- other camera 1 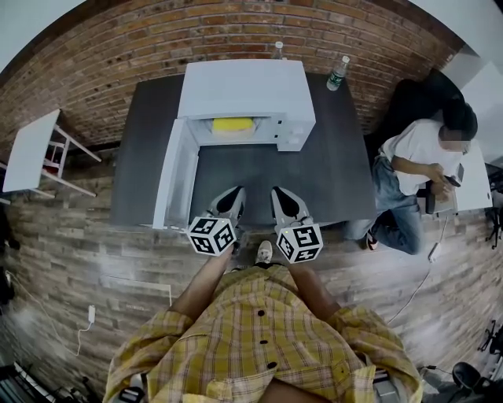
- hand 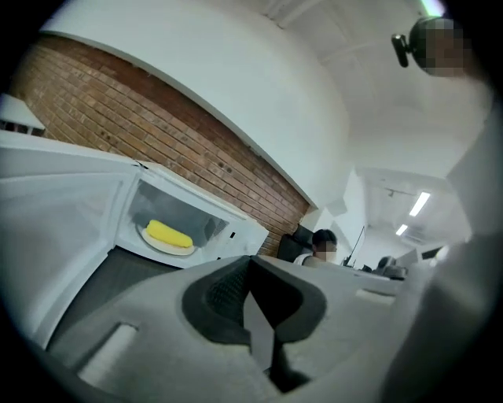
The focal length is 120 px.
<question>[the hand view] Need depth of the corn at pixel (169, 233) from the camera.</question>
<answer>The z-distance from the camera to the corn at pixel (169, 233) is 325 mm.</answer>
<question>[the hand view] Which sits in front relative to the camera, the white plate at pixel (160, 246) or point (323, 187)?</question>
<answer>Between the white plate at pixel (160, 246) and point (323, 187), the one that comes first in depth is the white plate at pixel (160, 246).</answer>
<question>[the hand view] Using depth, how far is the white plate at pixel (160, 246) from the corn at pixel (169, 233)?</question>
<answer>Measured point to point, the white plate at pixel (160, 246) and the corn at pixel (169, 233) are 50 mm apart.</answer>
